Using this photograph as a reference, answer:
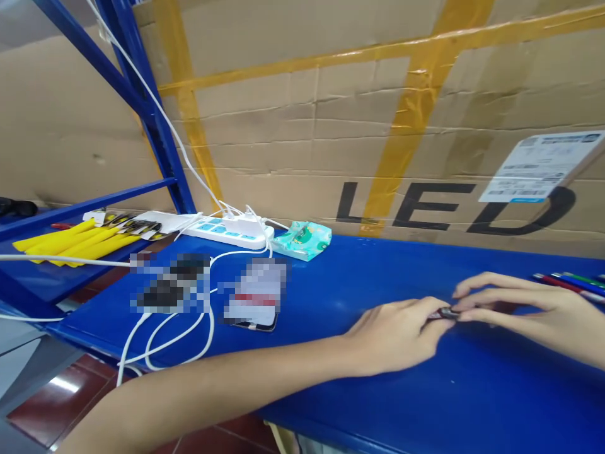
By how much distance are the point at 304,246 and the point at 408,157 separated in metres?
0.269

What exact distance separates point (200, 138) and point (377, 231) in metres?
0.468

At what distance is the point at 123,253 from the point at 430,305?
0.547m

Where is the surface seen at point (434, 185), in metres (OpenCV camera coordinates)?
(0.223, -0.096, 0.421)

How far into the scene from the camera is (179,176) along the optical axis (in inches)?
16.62

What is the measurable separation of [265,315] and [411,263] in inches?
14.56

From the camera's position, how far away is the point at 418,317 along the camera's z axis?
0.782 feet

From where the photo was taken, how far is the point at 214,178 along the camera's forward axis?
0.441 metres

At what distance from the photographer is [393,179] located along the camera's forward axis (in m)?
0.419

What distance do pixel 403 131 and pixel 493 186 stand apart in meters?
0.189

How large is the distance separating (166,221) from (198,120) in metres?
0.317

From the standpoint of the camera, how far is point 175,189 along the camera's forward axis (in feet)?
1.459

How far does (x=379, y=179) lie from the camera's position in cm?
42.4

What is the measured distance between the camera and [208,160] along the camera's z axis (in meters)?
0.412

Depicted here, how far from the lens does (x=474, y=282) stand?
270 mm

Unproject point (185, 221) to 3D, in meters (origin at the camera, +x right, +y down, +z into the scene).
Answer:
(-0.297, -0.020, 0.453)

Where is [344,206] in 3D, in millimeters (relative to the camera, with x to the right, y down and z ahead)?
(86, -59, 469)

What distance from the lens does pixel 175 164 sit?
40.3 cm
